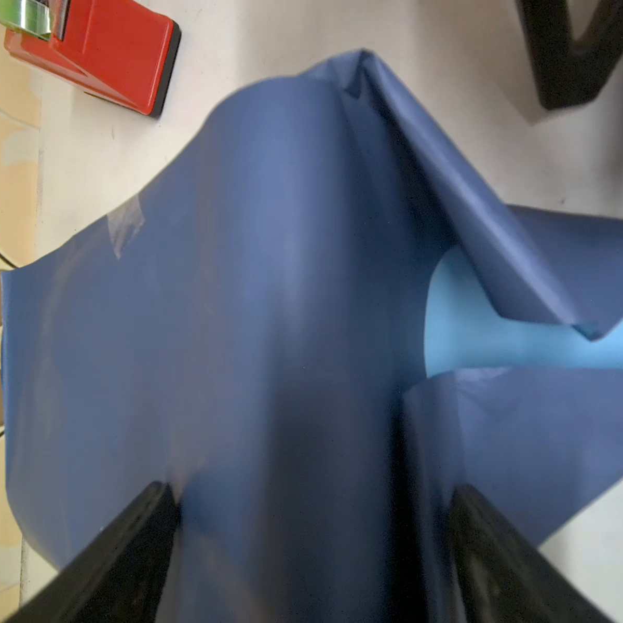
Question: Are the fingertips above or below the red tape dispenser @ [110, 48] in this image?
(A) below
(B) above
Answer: (A) below

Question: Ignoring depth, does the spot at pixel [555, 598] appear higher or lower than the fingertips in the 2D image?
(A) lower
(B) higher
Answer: (A) lower

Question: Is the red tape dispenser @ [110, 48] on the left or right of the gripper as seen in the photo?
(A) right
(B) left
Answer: (B) left

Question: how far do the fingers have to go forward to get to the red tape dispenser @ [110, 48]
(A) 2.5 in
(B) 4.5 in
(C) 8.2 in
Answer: (C) 8.2 in

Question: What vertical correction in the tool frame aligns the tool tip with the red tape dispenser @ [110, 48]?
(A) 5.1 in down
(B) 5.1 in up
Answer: (B) 5.1 in up

